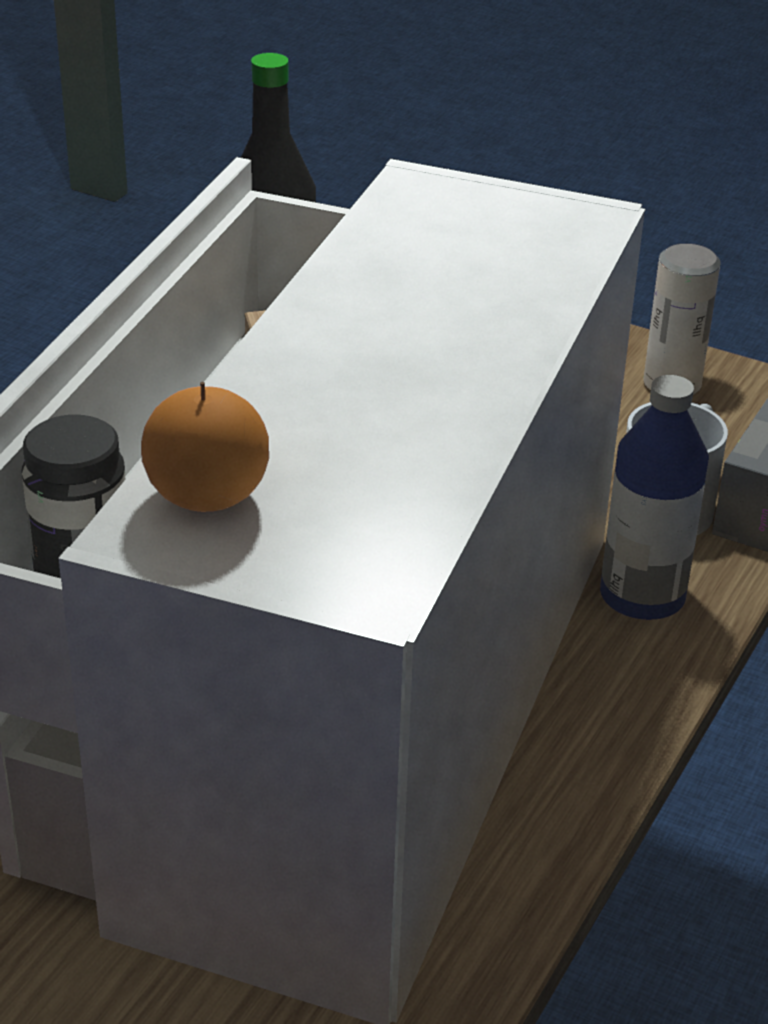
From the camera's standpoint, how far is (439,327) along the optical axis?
3.662 ft

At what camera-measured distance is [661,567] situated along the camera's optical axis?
1.32m

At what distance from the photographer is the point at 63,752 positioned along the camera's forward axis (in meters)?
1.12

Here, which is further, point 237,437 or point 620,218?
point 620,218

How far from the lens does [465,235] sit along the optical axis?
3.988 feet

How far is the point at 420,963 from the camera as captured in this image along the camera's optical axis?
3.552ft

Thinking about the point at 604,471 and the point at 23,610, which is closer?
the point at 23,610

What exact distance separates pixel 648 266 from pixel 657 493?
6.918 feet

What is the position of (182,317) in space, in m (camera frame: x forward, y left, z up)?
(1.253, 0.143, 0.138)

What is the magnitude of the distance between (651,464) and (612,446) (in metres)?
0.09

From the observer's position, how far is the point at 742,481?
1402 mm

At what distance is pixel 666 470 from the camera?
1275mm

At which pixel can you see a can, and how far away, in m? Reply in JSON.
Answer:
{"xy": [682, 313], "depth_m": 1.548}

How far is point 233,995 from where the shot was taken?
3.493 feet

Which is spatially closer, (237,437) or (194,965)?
(237,437)

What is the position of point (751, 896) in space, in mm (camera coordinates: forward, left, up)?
(2093, -435, -455)

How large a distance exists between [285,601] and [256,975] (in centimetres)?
28.9

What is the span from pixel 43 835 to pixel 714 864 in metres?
1.23
